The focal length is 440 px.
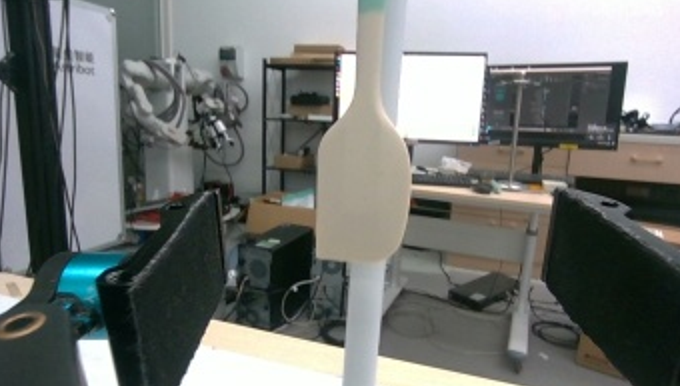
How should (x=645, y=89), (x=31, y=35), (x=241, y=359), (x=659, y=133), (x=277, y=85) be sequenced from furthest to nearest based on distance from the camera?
(x=277, y=85) > (x=645, y=89) > (x=659, y=133) > (x=31, y=35) > (x=241, y=359)

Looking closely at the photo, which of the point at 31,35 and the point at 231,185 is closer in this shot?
the point at 31,35

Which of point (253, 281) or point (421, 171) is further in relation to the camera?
point (421, 171)

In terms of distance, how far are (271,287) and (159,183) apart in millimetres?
1666

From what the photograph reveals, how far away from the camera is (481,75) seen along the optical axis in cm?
167.0

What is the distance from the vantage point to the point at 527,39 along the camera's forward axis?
2711mm

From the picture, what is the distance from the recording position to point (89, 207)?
2.234 metres

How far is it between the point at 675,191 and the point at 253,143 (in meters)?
2.717

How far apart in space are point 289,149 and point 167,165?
0.941 meters

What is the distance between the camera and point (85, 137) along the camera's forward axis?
2.161 meters

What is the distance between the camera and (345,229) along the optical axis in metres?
0.185

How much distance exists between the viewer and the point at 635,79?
2.549 m

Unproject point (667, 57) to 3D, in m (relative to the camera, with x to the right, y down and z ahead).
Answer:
(1.882, -0.784, 2.491)

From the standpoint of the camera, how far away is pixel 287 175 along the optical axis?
3363 mm

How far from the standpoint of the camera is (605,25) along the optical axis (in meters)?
2.569

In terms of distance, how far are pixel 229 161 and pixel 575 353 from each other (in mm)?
2722

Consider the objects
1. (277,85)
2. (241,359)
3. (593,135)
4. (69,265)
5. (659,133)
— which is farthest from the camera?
(277,85)

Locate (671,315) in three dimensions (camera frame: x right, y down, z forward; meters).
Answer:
(0.050, 0.019, 0.065)

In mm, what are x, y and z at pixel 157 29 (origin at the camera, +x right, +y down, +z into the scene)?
(-1431, -1282, 3392)

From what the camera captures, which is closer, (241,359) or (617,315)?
(617,315)

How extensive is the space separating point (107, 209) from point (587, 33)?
9.688 ft

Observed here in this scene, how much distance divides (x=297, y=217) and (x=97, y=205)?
1069 mm

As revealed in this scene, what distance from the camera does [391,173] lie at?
17.8 centimetres
